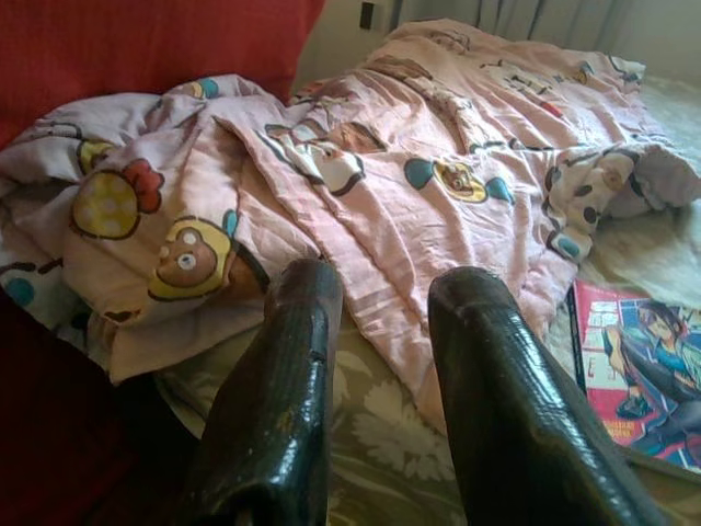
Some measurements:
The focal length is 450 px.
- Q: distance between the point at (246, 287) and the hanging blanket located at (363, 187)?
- 17.1 cm
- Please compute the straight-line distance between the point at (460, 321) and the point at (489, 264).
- 41.0 cm
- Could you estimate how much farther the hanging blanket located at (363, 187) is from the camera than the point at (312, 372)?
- 41.0 cm
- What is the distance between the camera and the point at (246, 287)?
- 38.0 cm
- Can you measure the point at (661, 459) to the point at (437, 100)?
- 67.1 cm
